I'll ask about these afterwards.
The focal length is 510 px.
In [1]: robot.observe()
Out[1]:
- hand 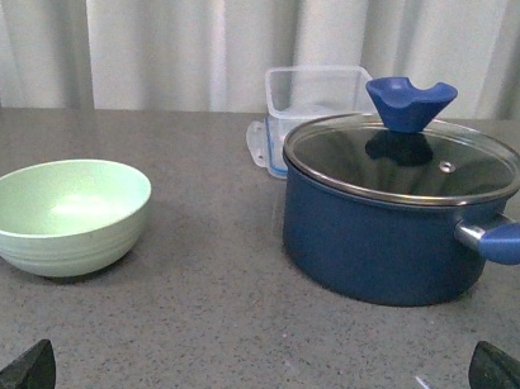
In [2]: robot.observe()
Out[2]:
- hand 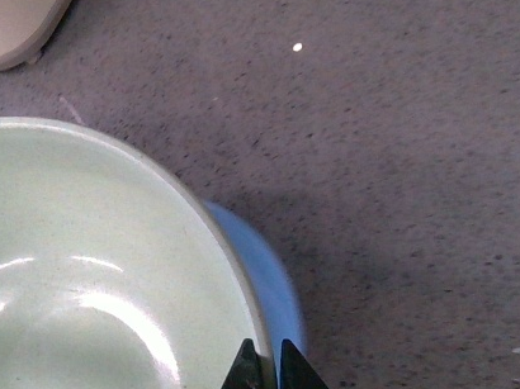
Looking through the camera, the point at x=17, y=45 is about 313 millimetres away.
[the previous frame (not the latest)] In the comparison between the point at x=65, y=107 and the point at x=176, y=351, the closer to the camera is the point at x=176, y=351.
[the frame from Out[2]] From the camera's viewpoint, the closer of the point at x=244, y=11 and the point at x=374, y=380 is the point at x=374, y=380.
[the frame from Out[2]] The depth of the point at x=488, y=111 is 256 millimetres.
